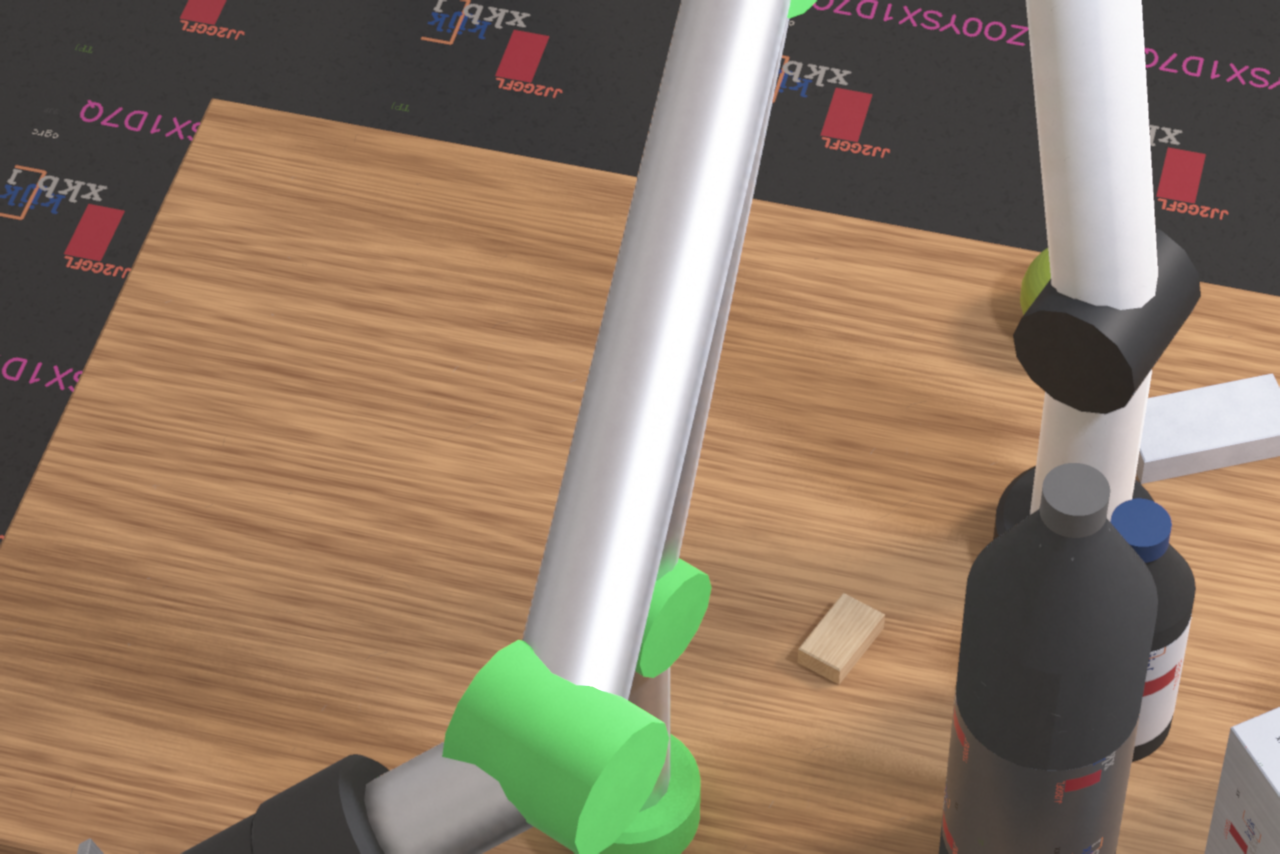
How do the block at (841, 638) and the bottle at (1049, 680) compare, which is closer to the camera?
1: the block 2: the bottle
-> 2: the bottle
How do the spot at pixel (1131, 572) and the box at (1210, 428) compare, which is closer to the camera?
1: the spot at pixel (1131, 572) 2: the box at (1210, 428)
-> 1: the spot at pixel (1131, 572)
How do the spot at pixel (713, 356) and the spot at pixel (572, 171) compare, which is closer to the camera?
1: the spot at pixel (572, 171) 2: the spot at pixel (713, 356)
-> 2: the spot at pixel (713, 356)
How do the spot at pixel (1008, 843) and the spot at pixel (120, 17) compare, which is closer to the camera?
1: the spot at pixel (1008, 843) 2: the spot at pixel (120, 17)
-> 1: the spot at pixel (1008, 843)
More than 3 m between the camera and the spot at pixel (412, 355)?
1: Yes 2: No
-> 2: No
